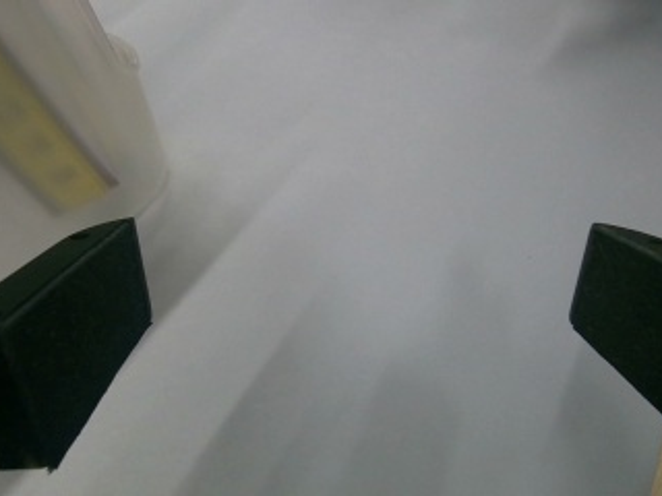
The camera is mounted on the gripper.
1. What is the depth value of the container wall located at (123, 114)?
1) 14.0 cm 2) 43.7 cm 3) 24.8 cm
1)
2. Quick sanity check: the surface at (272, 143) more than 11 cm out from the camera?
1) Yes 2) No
1)
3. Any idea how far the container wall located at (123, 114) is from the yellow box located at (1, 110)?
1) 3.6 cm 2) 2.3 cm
1)
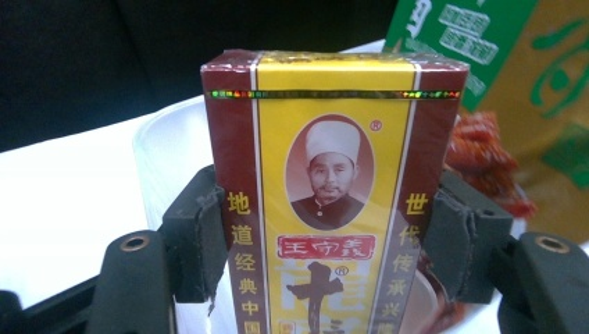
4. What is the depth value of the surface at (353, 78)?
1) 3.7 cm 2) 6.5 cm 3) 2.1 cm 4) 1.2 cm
2)
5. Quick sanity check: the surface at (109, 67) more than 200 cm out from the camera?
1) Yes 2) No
2)
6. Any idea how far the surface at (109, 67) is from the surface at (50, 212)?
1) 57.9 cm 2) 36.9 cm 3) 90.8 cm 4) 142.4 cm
3)
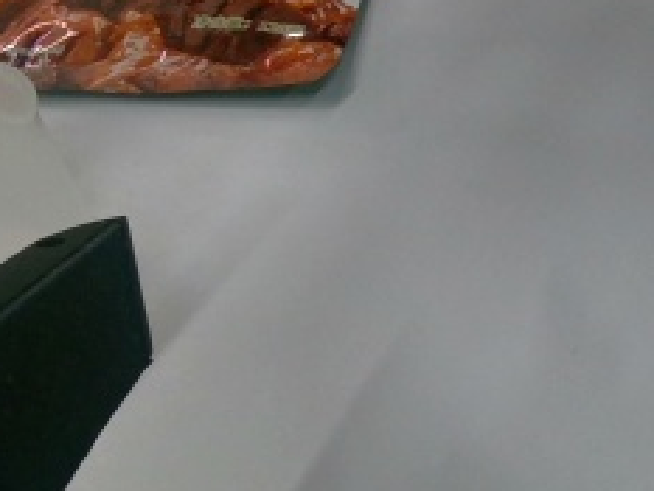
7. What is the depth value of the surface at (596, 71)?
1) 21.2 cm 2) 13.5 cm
1)
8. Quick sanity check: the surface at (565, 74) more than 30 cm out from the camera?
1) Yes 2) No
2)
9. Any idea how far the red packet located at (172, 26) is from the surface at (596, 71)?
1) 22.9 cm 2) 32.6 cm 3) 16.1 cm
3)
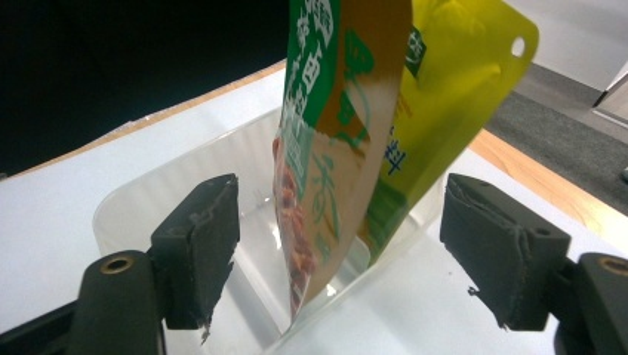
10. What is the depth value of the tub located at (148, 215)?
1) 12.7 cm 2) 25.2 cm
2)
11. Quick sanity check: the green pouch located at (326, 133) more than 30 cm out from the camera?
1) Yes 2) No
2)
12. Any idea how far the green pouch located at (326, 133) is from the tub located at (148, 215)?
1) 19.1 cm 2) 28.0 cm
1)
